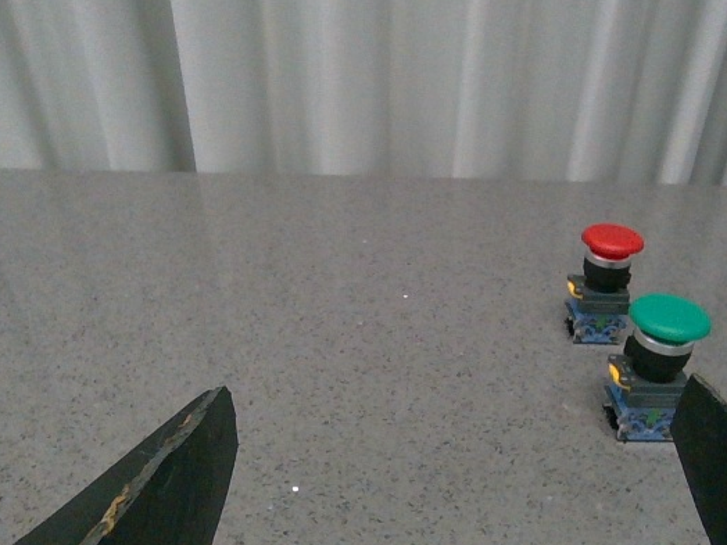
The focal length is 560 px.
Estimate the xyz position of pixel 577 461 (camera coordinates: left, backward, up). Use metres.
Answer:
(-0.112, -0.281, -0.099)

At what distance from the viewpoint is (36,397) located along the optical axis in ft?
1.122

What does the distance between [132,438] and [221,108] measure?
47.7 cm

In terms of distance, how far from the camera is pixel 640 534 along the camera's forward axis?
9.53 inches

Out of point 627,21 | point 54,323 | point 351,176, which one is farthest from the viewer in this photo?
point 351,176

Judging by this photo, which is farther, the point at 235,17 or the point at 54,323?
the point at 235,17

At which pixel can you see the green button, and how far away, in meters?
[655,382], 0.276 meters

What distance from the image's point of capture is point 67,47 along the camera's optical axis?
0.672 m

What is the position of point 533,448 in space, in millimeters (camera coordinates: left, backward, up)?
(-92, -291, -95)

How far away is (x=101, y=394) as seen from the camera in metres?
0.342

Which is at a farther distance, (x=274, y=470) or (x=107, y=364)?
(x=107, y=364)

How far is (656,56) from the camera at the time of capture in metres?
0.624

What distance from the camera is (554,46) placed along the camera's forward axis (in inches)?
24.89

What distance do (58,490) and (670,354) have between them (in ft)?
1.016

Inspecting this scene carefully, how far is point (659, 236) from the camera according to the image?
0.528 metres

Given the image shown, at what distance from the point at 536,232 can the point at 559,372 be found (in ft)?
0.743

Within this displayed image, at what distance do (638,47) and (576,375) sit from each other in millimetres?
459

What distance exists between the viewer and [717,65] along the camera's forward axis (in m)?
0.598
